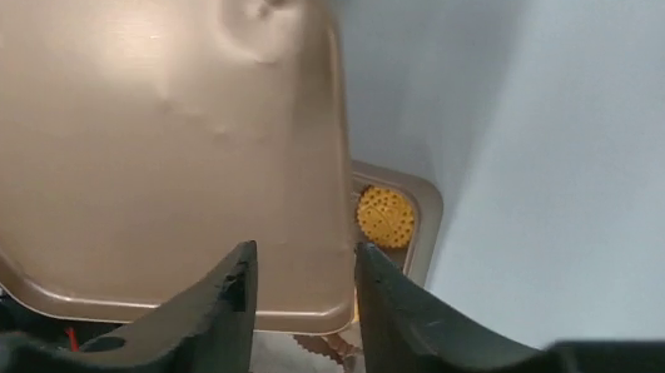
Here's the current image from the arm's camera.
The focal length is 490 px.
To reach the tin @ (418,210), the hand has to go right.
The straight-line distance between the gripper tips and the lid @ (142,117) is 80 mm.
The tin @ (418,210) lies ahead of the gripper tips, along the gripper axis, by 95 mm.
